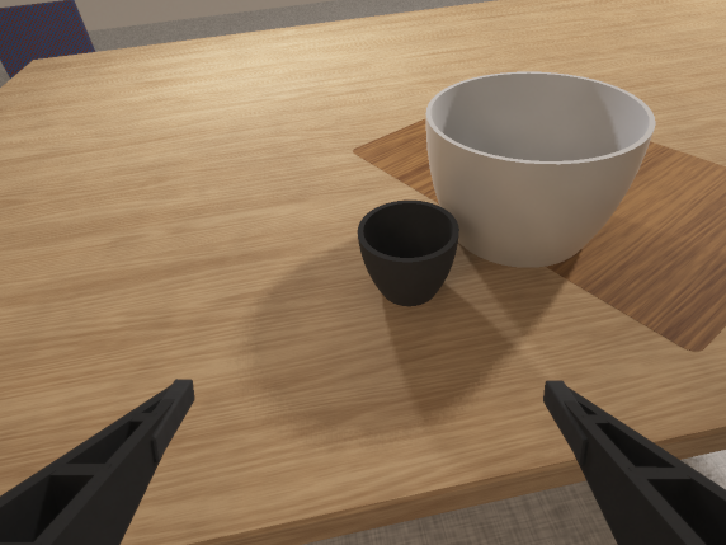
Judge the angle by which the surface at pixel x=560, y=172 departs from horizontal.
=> 89 deg.
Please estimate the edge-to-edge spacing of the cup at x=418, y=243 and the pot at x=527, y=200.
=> 1.1 centimeters.
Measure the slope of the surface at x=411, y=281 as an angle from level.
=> 81 deg.
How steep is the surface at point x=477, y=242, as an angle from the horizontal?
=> 70 deg.
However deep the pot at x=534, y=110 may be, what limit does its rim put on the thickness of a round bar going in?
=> 15.9 centimeters.
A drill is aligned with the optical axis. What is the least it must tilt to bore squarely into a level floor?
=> 47 deg.
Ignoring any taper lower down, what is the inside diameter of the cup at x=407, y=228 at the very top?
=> 6.6 centimeters.
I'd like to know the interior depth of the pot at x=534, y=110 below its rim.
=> 10.6 centimeters.
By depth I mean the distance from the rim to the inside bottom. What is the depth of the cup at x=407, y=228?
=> 5.6 centimeters.
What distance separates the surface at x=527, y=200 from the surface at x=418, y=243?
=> 9.9 centimeters.
